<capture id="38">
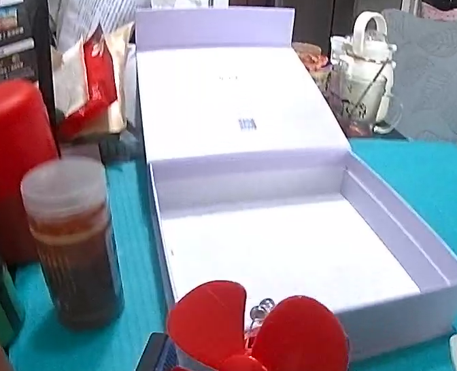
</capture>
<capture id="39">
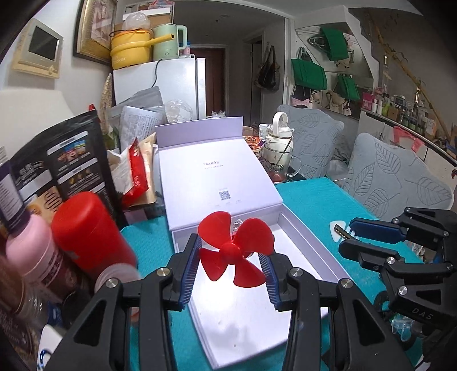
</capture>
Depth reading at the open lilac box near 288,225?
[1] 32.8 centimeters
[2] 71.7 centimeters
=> [1] 32.8 centimeters
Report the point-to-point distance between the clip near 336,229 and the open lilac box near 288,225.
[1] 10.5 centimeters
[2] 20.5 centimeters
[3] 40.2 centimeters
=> [2] 20.5 centimeters
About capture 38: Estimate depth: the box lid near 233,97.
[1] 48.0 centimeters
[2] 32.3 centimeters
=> [1] 48.0 centimeters
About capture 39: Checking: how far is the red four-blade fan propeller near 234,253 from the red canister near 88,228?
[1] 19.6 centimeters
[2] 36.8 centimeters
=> [1] 19.6 centimeters
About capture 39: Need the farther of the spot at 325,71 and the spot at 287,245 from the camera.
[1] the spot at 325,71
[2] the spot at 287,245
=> [1] the spot at 325,71
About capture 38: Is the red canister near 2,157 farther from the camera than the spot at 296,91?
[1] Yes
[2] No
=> [2] No
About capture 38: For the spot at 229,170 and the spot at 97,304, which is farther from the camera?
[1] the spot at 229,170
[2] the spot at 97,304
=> [1] the spot at 229,170
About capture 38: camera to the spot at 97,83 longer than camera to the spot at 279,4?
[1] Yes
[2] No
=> [2] No
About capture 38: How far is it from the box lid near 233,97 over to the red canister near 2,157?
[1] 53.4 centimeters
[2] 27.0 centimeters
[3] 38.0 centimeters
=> [2] 27.0 centimeters
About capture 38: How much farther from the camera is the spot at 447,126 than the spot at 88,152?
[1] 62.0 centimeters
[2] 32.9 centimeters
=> [2] 32.9 centimeters
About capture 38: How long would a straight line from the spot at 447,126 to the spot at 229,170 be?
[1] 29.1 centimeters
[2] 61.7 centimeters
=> [2] 61.7 centimeters
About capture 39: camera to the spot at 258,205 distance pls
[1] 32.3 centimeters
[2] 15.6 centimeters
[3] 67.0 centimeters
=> [1] 32.3 centimeters
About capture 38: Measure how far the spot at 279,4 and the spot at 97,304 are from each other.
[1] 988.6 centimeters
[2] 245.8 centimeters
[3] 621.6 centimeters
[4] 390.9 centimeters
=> [4] 390.9 centimeters
